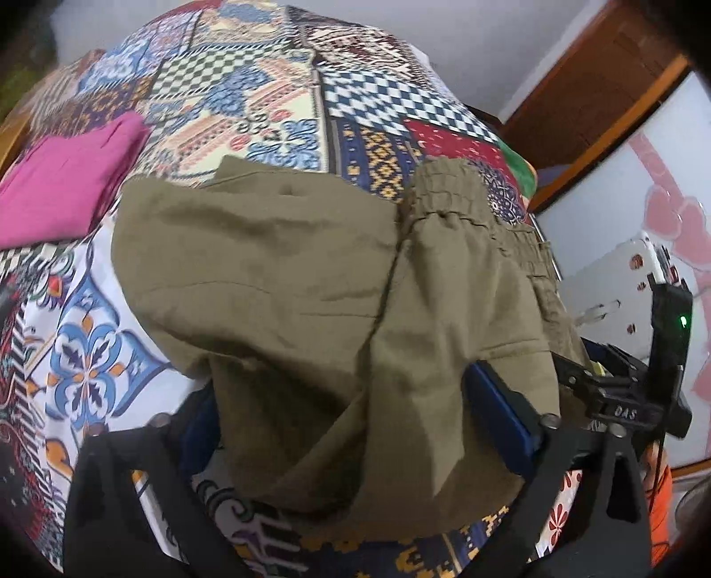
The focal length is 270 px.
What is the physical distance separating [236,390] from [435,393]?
7.4cm

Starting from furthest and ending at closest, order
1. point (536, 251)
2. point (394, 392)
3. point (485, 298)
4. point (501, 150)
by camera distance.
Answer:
1. point (501, 150)
2. point (536, 251)
3. point (485, 298)
4. point (394, 392)

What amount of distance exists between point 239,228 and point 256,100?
0.142 metres

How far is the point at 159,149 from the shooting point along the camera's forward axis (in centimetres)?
13.4

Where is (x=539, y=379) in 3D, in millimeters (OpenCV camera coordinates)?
(87, 44, 104)

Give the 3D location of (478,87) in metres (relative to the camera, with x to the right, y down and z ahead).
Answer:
(0.873, -1.435, 1.435)

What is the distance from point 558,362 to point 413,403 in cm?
13.4

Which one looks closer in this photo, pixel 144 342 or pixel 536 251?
pixel 144 342

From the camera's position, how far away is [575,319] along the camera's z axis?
0.713 m

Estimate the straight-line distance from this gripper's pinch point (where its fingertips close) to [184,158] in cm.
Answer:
16.7

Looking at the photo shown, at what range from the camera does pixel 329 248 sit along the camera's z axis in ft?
0.397

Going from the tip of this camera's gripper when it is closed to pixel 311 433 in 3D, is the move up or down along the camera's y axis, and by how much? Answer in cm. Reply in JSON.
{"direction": "down", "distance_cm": 2.3}

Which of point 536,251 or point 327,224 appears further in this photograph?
point 536,251

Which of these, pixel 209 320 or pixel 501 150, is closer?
pixel 209 320

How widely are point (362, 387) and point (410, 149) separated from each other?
0.202 meters

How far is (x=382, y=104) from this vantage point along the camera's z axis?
0.242m

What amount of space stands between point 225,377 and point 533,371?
0.441ft

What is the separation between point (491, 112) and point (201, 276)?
2427 mm

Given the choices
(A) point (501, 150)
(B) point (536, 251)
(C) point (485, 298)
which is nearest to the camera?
(C) point (485, 298)

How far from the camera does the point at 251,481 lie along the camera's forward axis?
0.081 m

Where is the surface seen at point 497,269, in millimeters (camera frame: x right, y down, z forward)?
(70, -9, 124)

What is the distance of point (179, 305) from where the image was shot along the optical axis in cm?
9.4

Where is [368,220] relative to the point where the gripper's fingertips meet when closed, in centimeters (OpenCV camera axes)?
(0.6, -6.7, 0.1)

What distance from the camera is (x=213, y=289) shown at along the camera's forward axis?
101 millimetres

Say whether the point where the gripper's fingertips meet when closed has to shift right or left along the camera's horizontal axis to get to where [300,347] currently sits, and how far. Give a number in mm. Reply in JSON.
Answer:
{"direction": "left", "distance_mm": 21}

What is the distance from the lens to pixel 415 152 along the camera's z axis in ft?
0.713

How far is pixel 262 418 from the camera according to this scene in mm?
92
